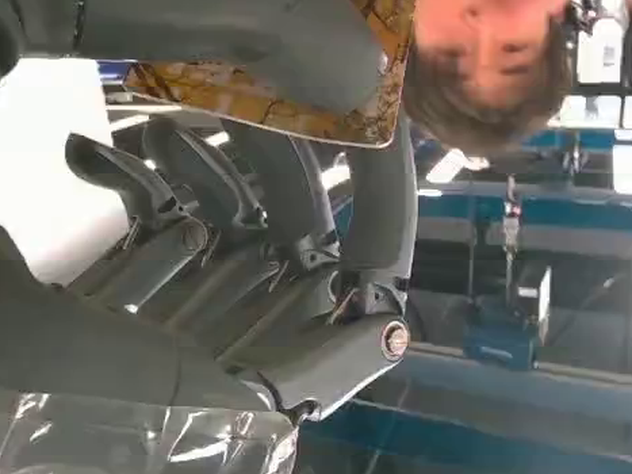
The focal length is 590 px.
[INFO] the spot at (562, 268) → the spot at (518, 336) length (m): 1.38
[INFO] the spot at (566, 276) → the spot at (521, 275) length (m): 1.32
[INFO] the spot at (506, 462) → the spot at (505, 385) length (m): 0.29
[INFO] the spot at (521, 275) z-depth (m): 2.08
